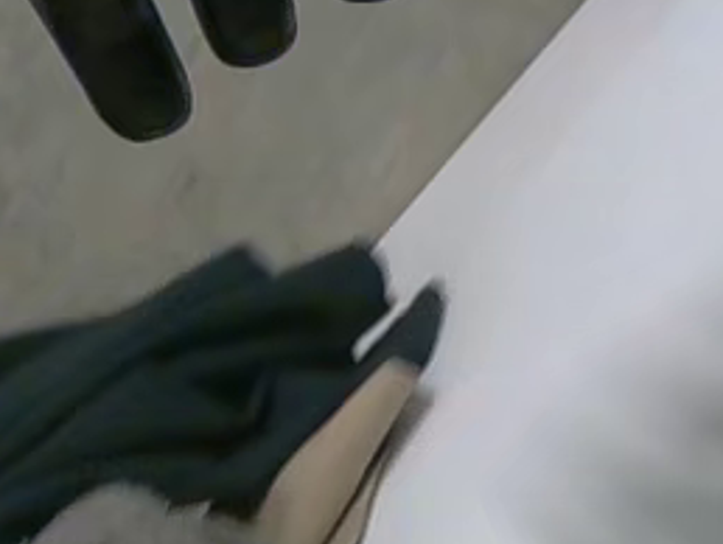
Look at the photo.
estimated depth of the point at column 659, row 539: 22.1 centimetres
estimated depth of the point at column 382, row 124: 64.6 centimetres
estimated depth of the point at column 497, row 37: 64.8 centimetres
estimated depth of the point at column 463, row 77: 64.8 centimetres
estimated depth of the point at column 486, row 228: 47.8 centimetres
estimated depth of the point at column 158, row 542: 31.4 centimetres
